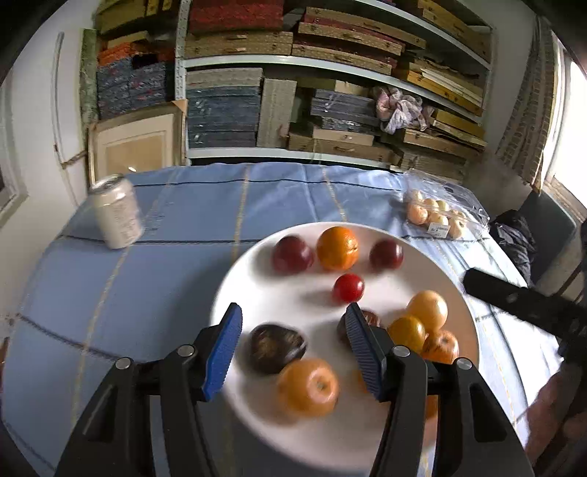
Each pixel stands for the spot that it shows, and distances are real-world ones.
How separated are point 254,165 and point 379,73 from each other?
99.7 cm

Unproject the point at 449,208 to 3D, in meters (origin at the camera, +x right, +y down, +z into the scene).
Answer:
(0.290, -0.077, 0.348)

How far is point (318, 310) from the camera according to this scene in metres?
0.212

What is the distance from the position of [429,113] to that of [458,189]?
994 millimetres

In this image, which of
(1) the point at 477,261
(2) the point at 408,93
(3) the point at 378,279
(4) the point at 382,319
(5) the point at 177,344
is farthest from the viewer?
(2) the point at 408,93

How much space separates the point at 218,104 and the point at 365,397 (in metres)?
1.248

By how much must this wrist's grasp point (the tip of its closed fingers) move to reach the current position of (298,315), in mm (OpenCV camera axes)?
(4, 27, 76)

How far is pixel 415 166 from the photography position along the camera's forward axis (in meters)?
1.141

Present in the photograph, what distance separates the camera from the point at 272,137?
3.642ft

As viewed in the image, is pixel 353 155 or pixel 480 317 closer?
pixel 480 317

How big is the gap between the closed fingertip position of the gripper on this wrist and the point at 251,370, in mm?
71

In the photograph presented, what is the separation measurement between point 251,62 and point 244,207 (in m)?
0.948

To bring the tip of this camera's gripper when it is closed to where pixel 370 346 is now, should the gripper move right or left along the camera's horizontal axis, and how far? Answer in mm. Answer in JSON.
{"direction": "right", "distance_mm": 31}

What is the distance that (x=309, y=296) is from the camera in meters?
0.223

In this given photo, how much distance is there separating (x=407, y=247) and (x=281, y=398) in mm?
221

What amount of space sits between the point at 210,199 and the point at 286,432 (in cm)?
33.3

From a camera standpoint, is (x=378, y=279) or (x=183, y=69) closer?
(x=378, y=279)

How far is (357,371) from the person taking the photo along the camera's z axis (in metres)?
0.166

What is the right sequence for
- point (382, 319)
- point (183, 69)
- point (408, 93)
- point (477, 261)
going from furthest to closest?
point (408, 93) → point (183, 69) → point (477, 261) → point (382, 319)

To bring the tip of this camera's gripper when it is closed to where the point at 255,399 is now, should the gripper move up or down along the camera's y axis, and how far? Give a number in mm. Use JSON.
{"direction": "down", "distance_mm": 68}

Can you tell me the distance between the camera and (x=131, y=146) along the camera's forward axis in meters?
0.850

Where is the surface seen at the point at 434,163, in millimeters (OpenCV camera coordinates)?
(867, -532, 1131)

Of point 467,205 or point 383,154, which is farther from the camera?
point 383,154

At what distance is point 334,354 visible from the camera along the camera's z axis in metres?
0.178

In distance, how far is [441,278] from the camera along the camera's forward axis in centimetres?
22.6

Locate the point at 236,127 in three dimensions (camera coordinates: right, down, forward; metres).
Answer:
(-0.309, -0.643, 1.033)

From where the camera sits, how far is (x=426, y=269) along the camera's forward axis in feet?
0.784
